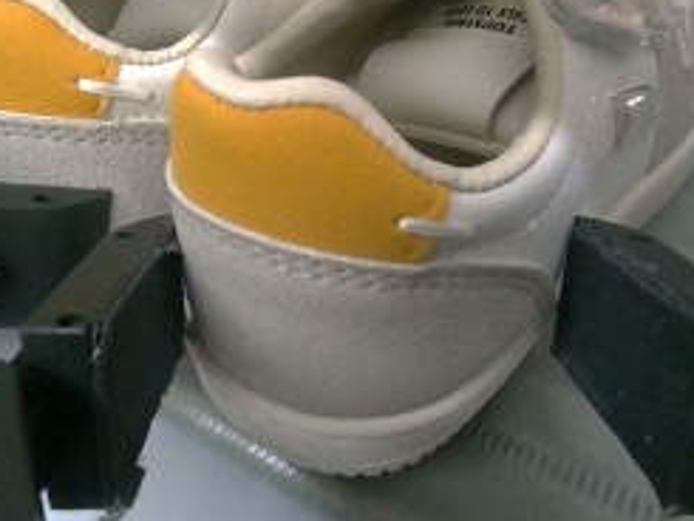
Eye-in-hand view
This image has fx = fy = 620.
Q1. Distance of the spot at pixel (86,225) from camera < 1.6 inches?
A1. no

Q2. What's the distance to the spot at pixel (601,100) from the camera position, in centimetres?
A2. 8.6 centimetres

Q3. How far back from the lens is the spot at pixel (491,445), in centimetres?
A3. 12.0 centimetres

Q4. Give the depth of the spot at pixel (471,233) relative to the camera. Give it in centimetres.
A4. 7.7 centimetres

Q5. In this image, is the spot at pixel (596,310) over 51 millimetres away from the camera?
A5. yes

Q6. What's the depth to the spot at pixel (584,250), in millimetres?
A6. 89 millimetres

